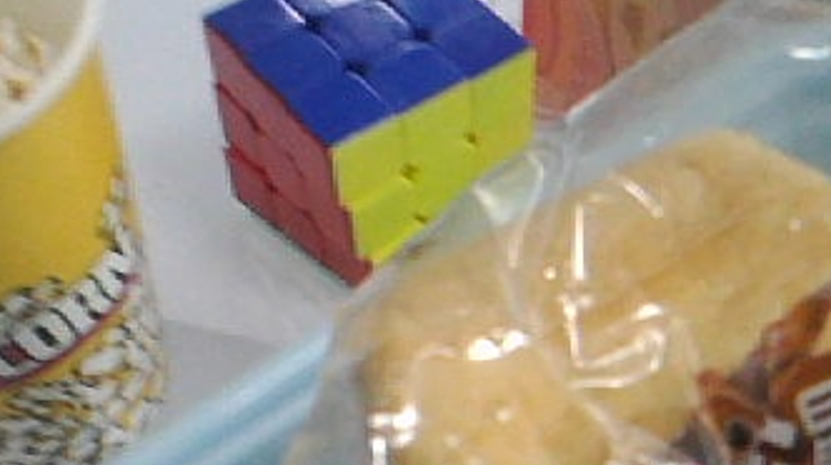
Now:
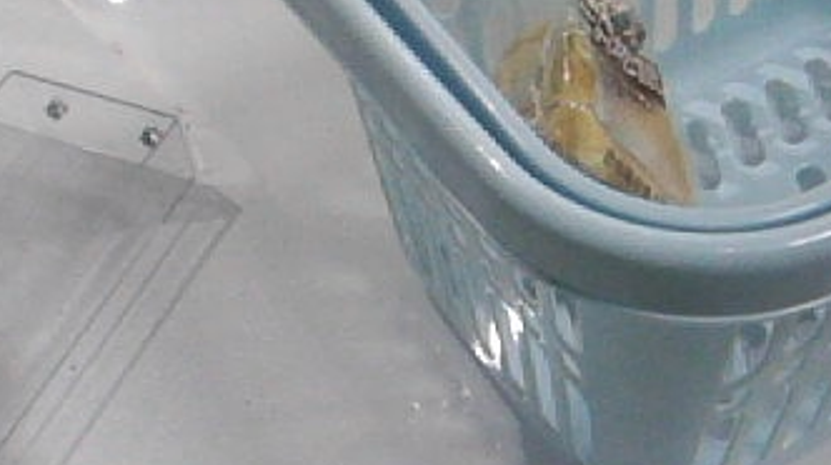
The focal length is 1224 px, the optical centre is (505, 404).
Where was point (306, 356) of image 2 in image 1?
out of view
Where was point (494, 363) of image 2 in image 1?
out of view
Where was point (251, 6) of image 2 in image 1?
out of view
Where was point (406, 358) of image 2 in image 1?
out of view
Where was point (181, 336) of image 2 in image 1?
out of view
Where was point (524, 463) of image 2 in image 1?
out of view
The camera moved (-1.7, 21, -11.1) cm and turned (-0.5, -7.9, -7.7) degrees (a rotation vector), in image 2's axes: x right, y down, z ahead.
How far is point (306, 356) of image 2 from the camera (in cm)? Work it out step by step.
Same point in image 1: out of view, so can't triangulate
Depth by eye ~ 45.6 cm
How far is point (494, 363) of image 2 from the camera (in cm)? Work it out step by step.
Same point in image 1: out of view, so can't triangulate
Depth by eye ~ 42.4 cm
